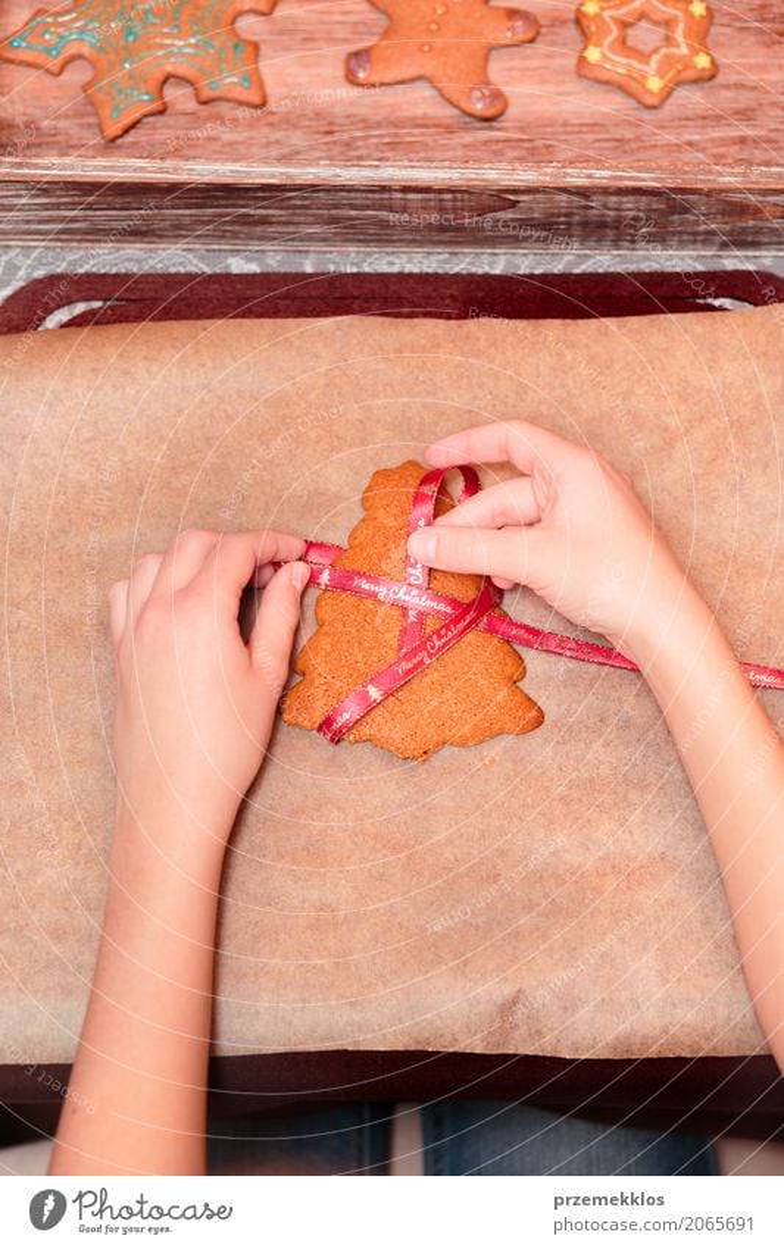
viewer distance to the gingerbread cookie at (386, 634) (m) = 0.652
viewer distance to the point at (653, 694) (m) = 0.657
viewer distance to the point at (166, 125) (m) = 0.710
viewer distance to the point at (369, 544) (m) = 0.665
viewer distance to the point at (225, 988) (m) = 0.625
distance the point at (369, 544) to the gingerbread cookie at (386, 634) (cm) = 3.9
